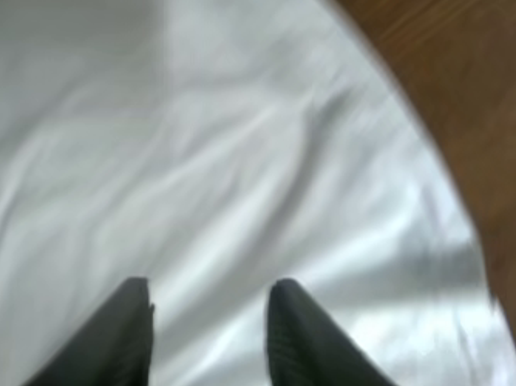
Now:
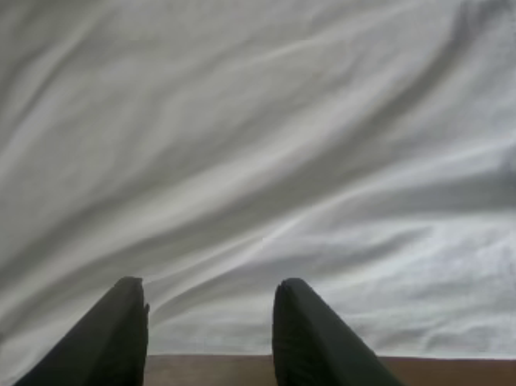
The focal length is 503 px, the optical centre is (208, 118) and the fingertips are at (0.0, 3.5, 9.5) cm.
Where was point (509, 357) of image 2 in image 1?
out of view
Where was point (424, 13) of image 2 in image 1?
[276, 124]
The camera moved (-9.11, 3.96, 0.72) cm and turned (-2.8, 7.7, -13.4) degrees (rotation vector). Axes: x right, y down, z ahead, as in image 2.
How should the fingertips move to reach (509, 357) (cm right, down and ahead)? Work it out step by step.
Same point in image 1: out of view, so can't triangulate
Depth by eye ≈ 24.6 cm
Right of the camera ≈ 14.9 cm
Down from the camera ≈ 11.9 cm
From the fingertips = (right, down, depth) − fingertips = (14.9, 11.9, 24.6) − (0.0, 3.5, 9.5) = (14.9, 8.4, 15.1) cm
Between the fingers? no
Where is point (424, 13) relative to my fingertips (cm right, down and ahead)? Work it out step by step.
Same point in image 1: (276, 124)
Lens distortion: small
Without the rotation = (276, 124) rotated by (2.8, -7.7, 13.4) degrees = (208, 107)
Disparity in x = 208 − 424 = -216 px
Pixels from centre = 208 − 208 = 0 px
Depth = (focal length × move right − pixels from centre × move ahead) / disparity = (503 × (-9.11) − 0 × 0.72) / (-216) = (-4582.33 − 0) / (-216) = -4582.33 / (-216) = 21.2 cm
Right of the camera = (x − centre x) × depth / focal length = (424 − 208) × 21.2 / 503 = 9.1 cm
Down from the camera = (y − centre y) × depth / focal length = (13 − 118) × 21.2 / 503 = -4.4 cm
From the fingertips = (right, down, depth) − fingertips = (9.1, -4.4, 21.2) − (0.0, 3.5, 9.5) = (9.1, -7.9, 11.7) cm
Between the fingers? no
